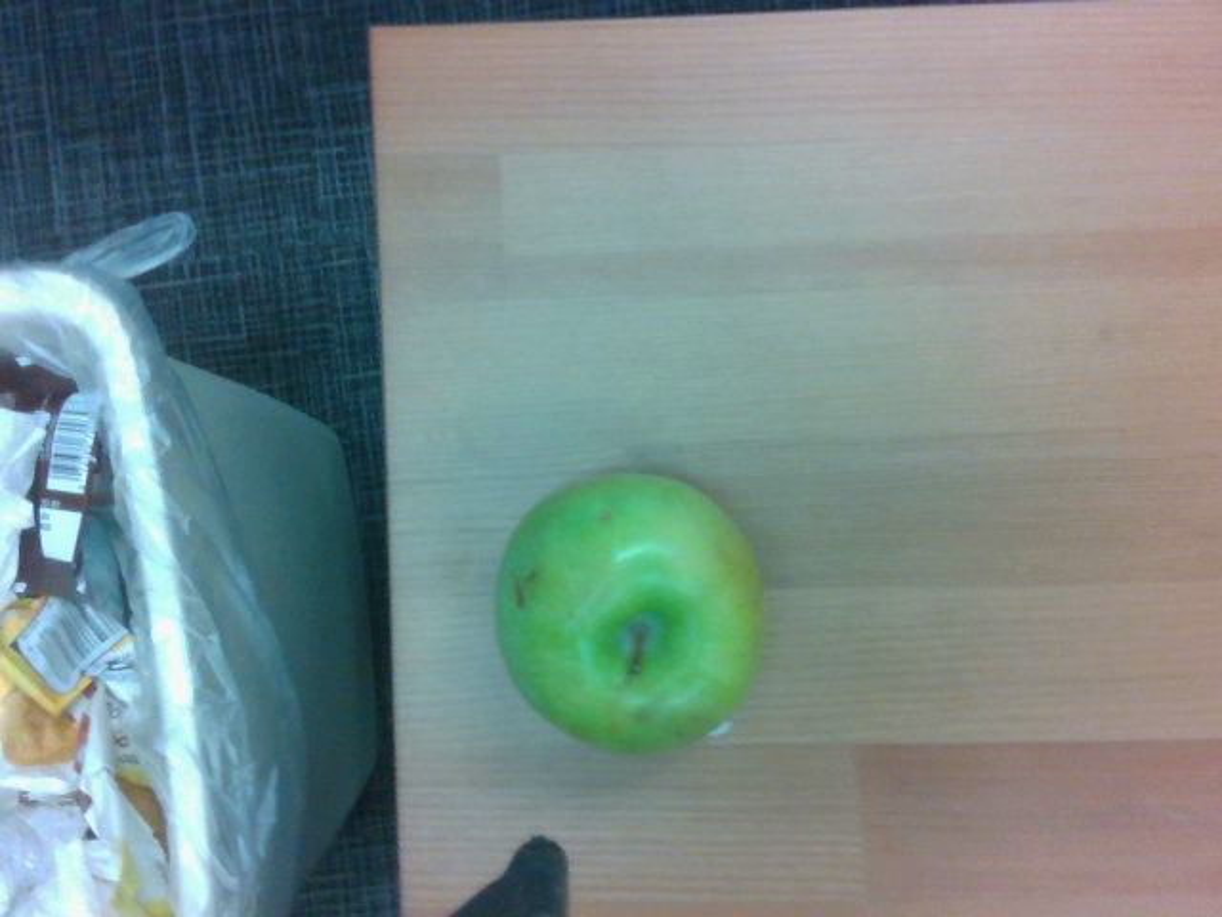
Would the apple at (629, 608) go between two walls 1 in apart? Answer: no
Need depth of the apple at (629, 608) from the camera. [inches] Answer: The camera is 11.0 in from the apple at (629, 608).
